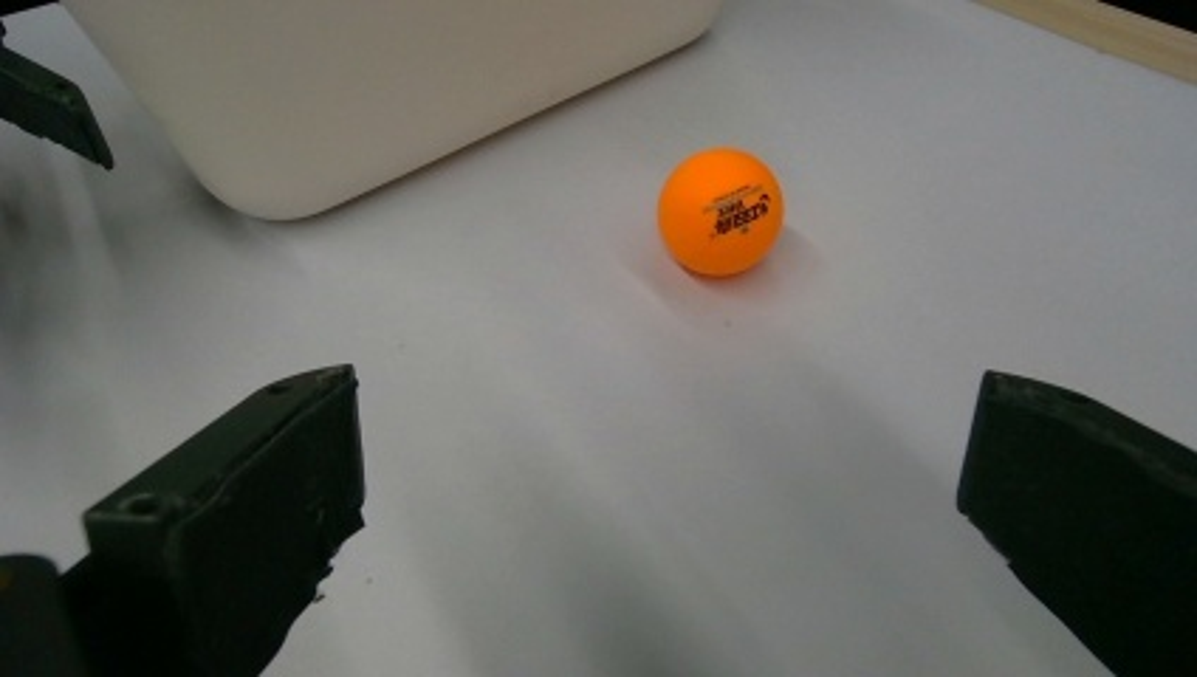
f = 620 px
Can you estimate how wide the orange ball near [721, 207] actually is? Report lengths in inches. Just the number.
1.5
